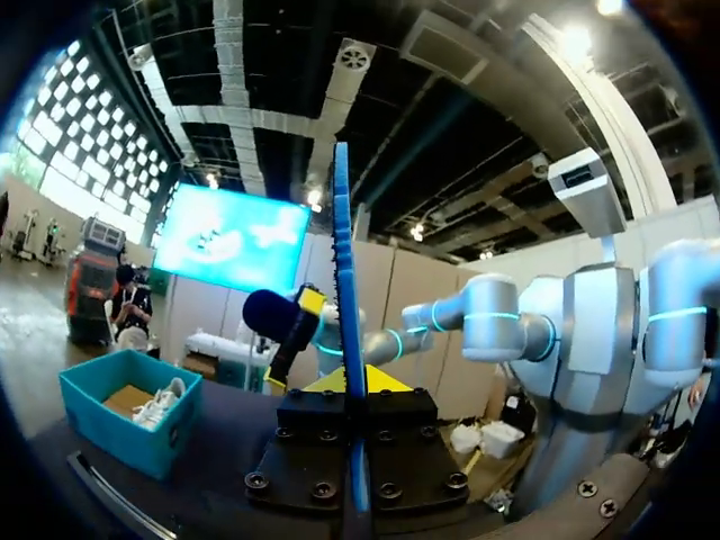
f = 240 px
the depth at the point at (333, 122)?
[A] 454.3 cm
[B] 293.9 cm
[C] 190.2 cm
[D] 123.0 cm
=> A
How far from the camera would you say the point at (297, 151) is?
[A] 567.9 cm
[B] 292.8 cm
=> A
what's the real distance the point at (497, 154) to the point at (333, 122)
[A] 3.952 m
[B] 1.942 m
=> A
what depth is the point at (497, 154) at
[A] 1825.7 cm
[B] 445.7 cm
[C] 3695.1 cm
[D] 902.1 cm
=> B
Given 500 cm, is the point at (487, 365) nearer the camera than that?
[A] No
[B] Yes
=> B
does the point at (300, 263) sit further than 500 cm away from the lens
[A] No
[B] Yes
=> A
